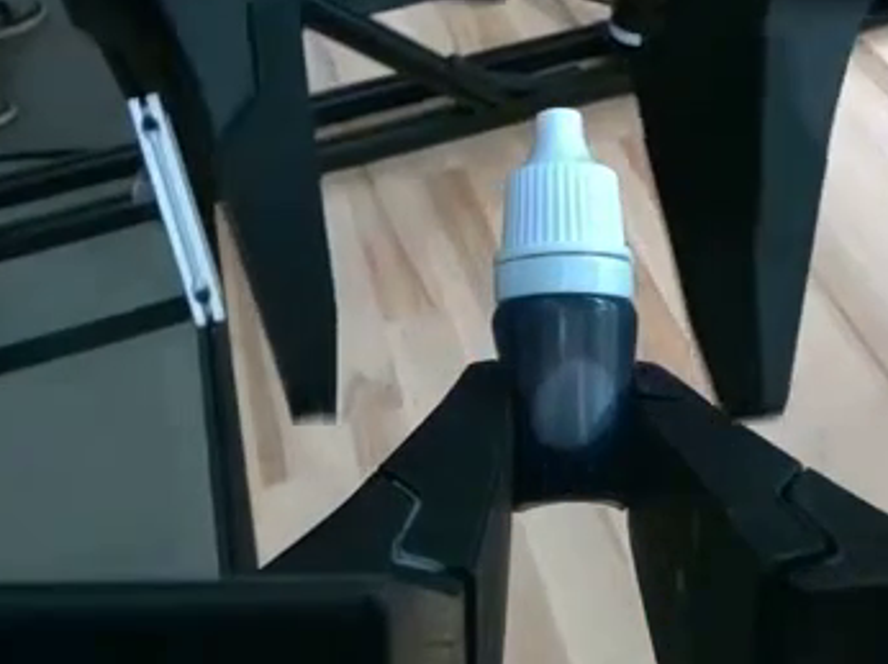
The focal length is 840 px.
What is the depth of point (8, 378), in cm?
157.1
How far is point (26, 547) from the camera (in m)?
1.352
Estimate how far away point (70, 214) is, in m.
0.608
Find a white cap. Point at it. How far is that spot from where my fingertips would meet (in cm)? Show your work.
Where the fingertips would meet: at (583, 406), depth ≈ 10.9 cm
White cap: at (565, 257), depth ≈ 9.7 cm
Forward = object depth - fingertip depth = 9.7 - 10.9 = -1.2 cm
Right of the fingertips ≈ -0.3 cm
Down from the fingertips ≈ -1.9 cm
Distance = √(forward² + right² + down²) = √((-1.2)² + (-0.3)² + (-1.9)²) = 2.3 cm
